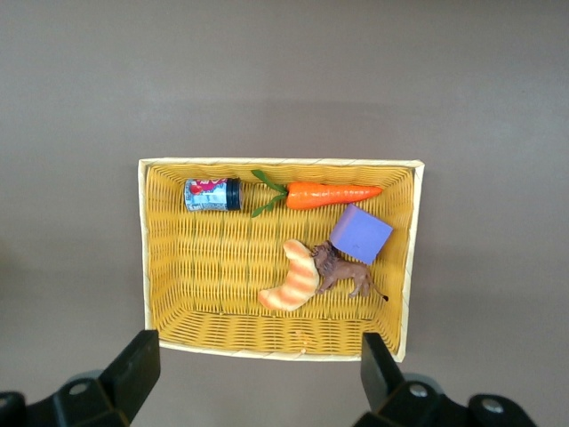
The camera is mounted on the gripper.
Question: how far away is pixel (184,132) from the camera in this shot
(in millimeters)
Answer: about 530 mm

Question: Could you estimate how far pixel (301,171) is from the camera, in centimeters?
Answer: about 48 cm

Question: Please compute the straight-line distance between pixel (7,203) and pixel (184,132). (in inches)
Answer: about 13 in

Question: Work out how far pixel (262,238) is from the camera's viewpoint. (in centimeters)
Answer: about 55 cm

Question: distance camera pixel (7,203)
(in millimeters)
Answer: about 560 mm

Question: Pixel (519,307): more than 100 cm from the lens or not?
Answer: no

